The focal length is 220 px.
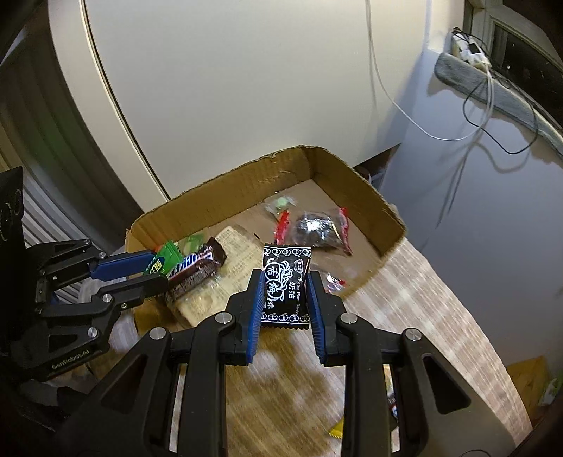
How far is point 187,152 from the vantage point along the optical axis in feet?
0.849

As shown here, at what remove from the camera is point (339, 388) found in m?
0.156

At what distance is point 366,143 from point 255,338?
1.688 feet

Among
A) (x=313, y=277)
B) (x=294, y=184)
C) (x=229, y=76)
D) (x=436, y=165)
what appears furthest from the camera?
(x=436, y=165)

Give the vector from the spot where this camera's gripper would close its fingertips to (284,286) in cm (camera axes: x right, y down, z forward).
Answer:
(0.0, -0.1, -1.2)

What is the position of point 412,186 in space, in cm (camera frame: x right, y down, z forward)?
(42.7, -11.8, 61.8)

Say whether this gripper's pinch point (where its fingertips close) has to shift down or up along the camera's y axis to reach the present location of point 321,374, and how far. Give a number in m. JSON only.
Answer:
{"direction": "down", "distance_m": 0.108}

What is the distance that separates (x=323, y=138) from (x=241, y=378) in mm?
399

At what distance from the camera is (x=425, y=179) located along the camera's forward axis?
0.554 metres

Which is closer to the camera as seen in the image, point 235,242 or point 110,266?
point 110,266

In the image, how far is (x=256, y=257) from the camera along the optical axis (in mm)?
199

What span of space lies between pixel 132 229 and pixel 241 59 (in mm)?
241

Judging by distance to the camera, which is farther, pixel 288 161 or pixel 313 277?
pixel 288 161

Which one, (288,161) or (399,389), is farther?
(288,161)

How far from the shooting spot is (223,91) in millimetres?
228

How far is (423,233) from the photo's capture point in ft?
2.124

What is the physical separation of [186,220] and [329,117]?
0.298m

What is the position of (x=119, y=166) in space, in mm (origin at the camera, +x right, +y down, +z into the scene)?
(-198, -69, 202)

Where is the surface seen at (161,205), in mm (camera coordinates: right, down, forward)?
(-140, -20, 223)

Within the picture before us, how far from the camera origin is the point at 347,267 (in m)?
0.226

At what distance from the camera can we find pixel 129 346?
0.181 metres

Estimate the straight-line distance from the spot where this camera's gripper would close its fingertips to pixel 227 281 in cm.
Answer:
7.4

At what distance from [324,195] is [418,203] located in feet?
1.704

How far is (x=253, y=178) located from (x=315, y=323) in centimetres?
21.1

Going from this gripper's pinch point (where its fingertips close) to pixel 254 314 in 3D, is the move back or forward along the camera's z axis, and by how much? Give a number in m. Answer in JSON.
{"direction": "back", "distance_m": 0.047}

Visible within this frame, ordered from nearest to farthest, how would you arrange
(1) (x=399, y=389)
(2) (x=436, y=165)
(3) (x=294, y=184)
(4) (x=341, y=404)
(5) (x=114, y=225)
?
(1) (x=399, y=389)
(4) (x=341, y=404)
(3) (x=294, y=184)
(5) (x=114, y=225)
(2) (x=436, y=165)

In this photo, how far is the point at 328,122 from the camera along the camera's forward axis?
364 mm
